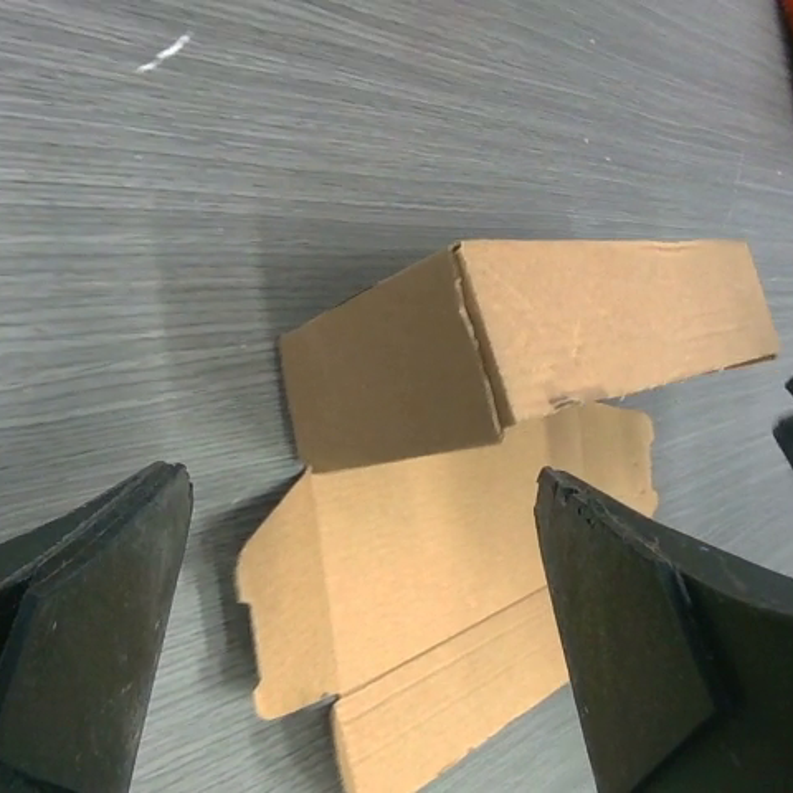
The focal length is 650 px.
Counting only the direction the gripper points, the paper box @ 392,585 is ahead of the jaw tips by 2.9cm.
